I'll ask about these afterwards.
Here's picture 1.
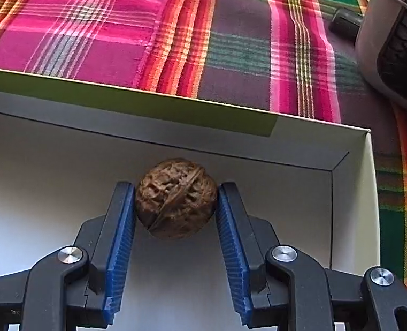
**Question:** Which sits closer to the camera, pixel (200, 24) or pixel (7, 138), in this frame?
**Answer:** Pixel (7, 138)

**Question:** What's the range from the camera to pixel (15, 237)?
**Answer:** Approximately 11.9 cm

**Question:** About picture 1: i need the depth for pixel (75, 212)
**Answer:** Approximately 12.7 cm

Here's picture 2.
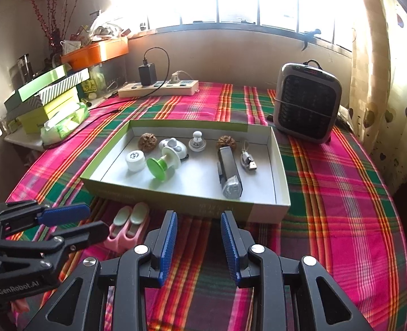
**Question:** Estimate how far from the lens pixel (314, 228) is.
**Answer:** Approximately 16.2 cm

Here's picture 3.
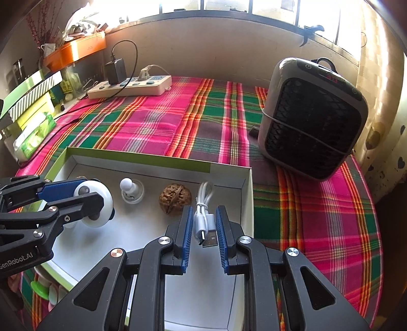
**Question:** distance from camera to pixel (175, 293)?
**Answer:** Approximately 9.9 cm

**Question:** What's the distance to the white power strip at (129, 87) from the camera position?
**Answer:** Approximately 30.2 cm

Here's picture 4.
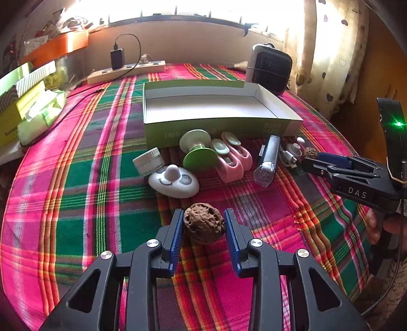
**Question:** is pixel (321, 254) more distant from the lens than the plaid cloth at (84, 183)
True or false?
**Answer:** False

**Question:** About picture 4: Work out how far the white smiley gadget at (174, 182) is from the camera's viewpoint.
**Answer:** Approximately 12.3 cm

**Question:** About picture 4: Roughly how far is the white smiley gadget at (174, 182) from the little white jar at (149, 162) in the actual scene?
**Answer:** Approximately 3.1 cm

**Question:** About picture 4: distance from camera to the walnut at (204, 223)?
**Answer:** Approximately 9.9 cm

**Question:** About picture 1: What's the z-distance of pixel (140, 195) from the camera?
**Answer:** Approximately 11.3 cm

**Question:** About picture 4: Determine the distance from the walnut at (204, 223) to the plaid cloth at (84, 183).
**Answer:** Approximately 13.5 cm

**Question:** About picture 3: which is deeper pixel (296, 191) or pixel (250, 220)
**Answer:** Pixel (296, 191)

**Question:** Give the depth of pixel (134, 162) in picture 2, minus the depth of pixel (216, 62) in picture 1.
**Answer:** 5.2 cm

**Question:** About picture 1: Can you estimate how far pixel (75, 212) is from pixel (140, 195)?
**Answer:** Approximately 3.4 cm

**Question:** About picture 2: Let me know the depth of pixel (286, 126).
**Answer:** Approximately 28.4 cm

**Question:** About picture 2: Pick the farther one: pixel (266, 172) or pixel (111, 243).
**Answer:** Pixel (266, 172)

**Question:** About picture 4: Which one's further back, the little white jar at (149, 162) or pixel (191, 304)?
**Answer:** The little white jar at (149, 162)

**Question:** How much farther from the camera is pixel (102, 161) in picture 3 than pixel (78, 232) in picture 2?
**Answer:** 6.3 cm

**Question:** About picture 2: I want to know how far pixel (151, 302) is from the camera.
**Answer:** Approximately 11.4 cm

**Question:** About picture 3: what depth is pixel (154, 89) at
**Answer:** Approximately 29.8 cm

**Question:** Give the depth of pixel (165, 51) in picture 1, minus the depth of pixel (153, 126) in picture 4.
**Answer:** 2.3 cm

